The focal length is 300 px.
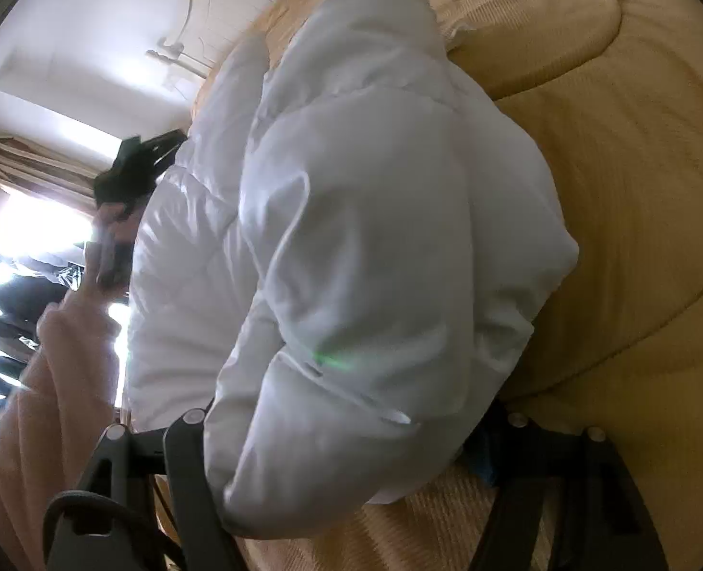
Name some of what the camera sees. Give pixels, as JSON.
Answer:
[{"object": "tan ribbed bed cover", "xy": [649, 207]}, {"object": "white quilted puffer jacket", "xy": [361, 236]}, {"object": "cream sleeve", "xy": [49, 399]}]

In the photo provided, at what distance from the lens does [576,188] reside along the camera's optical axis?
0.083 metres

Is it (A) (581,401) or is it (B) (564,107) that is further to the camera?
(B) (564,107)

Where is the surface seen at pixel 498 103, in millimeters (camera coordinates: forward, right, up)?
(117, 76, 94)

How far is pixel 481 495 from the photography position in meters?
0.077

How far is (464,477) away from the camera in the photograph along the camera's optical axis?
0.085 m

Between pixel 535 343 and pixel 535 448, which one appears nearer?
pixel 535 448

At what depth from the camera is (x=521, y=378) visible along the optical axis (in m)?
0.086

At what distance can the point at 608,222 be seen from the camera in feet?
0.237

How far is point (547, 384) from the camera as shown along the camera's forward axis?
0.078m

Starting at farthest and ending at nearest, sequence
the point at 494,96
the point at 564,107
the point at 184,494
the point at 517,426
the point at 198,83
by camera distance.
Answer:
the point at 198,83 → the point at 494,96 → the point at 564,107 → the point at 517,426 → the point at 184,494

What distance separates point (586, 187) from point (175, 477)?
161 mm

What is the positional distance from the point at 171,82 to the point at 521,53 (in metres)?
1.950

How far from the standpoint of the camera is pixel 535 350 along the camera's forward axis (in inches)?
3.36

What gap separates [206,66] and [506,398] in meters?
1.847

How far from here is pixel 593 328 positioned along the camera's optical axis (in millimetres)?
71

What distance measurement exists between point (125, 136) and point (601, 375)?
2.273 m

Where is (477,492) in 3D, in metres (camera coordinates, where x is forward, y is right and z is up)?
(0.078, 0.044, -0.074)
